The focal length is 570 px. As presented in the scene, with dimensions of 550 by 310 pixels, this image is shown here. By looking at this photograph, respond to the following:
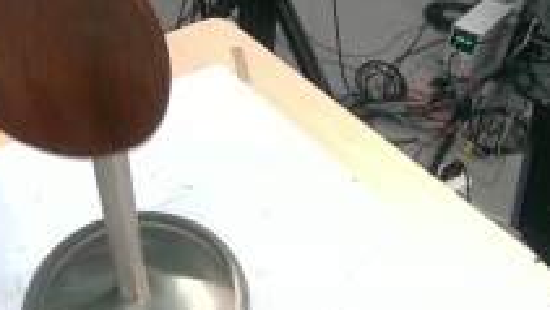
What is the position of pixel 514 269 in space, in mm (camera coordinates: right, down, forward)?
(160, 76, 427)

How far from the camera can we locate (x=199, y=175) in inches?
18.18

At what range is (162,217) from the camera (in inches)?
16.58

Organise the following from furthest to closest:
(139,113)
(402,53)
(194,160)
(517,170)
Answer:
(402,53) → (517,170) → (194,160) → (139,113)

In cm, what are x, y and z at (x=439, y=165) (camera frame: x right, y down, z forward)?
(37.9, 2.0, 143.0)

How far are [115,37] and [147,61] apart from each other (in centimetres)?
1.3

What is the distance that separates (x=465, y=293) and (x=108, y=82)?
0.31 m

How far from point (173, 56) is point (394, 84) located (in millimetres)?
1097

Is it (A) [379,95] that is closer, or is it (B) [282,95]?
(B) [282,95]

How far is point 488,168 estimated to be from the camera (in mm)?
1448

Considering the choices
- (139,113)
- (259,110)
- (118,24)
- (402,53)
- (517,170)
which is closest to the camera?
(118,24)

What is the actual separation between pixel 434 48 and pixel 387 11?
0.24m

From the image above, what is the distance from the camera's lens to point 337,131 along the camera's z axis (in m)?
0.53

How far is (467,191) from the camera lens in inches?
54.73

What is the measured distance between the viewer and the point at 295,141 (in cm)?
50.0

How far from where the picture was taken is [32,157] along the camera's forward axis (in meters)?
0.46

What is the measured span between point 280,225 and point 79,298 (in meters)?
0.15

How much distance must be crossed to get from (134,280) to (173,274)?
41 millimetres

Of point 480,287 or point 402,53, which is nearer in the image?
point 480,287

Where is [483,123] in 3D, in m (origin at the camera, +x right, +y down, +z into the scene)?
(0.507, -0.083, 1.505)

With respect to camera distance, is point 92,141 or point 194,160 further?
point 194,160

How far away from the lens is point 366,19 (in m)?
1.91

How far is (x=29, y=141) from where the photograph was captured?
203 millimetres
